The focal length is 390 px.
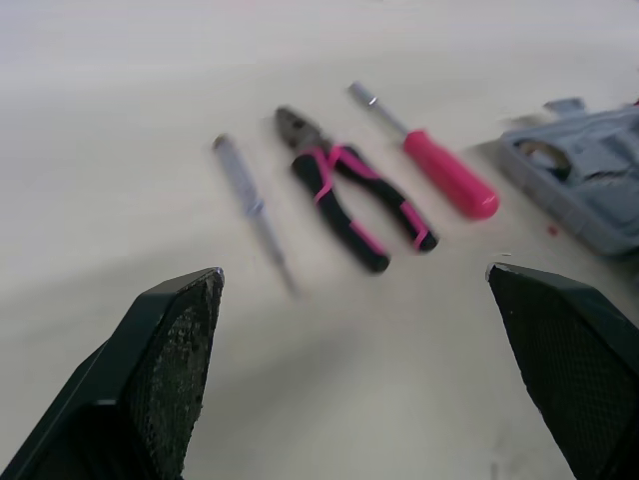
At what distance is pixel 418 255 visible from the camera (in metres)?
0.218

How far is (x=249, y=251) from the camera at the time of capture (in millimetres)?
201

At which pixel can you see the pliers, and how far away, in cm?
(330,208), 22.1 cm

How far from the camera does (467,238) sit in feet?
0.769

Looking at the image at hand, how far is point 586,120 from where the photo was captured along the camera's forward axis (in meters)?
0.340

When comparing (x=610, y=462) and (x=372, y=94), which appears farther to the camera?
(x=372, y=94)

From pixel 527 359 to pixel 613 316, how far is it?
0.94 inches

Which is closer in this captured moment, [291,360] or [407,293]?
[291,360]

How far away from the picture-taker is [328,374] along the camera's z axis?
0.537 ft

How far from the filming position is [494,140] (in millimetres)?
314

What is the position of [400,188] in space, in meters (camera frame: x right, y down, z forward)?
(0.049, -0.033, 0.255)

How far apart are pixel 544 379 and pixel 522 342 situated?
0.011 meters

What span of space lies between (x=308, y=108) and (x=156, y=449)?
0.274 m

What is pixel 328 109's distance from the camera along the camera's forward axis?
0.307 metres

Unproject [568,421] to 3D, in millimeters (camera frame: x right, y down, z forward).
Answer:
(45, 33, 72)

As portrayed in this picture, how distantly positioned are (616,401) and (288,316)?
0.134 meters

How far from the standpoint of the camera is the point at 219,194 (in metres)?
0.224

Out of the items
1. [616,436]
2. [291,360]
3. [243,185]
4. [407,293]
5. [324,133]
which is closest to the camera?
[616,436]
